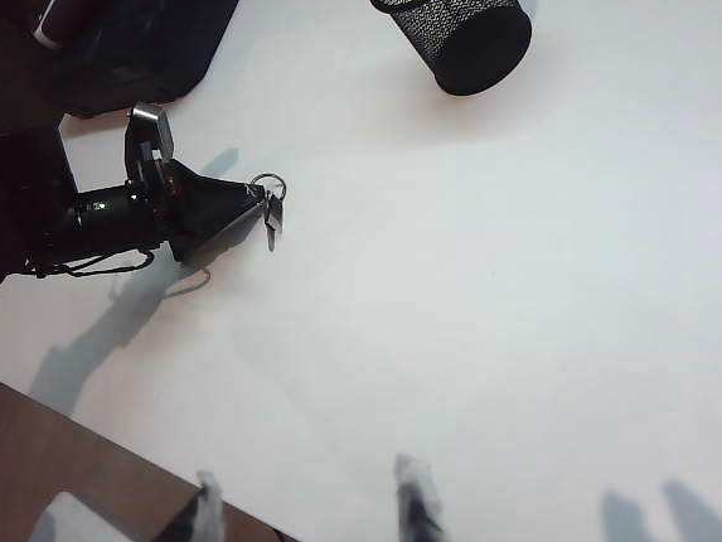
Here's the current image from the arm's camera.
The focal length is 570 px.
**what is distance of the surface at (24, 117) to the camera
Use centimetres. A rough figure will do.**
About 261cm.

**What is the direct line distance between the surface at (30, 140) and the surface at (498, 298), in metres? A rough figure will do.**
About 0.37m.

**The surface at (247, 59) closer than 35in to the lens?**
Yep.

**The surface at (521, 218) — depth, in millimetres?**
About 382mm.

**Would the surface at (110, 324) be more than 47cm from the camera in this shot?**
Yep.

